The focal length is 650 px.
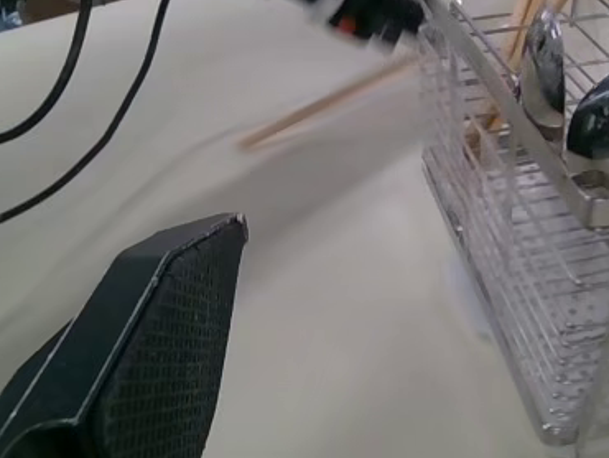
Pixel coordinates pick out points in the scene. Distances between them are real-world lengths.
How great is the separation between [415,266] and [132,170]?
20.9 centimetres

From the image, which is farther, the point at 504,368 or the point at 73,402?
the point at 504,368

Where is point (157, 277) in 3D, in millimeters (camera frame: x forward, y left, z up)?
(73, 16, -5)

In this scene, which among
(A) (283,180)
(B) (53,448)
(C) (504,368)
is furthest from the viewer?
(A) (283,180)

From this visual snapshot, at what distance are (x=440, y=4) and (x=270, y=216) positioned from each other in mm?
168

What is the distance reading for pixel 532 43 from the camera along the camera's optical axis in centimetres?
19.6

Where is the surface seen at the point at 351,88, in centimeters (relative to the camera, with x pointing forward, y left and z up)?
(49.9, -3.7, 10.9)

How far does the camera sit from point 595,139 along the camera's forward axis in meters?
0.163

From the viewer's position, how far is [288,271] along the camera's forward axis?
36.0 cm

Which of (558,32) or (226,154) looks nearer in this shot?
(558,32)

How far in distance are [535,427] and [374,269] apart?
12.1cm

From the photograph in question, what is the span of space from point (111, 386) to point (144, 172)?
1.306ft

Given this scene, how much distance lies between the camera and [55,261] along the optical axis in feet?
1.276

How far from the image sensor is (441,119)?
1.083 feet

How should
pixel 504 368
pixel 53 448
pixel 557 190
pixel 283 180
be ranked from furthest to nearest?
1. pixel 283 180
2. pixel 504 368
3. pixel 557 190
4. pixel 53 448

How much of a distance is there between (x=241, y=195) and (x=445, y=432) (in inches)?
8.05

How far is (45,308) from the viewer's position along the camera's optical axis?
1.190 feet

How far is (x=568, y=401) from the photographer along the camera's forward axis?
0.253 m

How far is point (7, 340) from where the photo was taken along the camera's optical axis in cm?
34.9

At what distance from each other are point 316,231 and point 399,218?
4.9 centimetres

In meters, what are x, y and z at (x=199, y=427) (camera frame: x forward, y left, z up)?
(0.084, 0.013, -0.025)

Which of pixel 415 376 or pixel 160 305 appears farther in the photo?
pixel 415 376

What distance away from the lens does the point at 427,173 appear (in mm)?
397
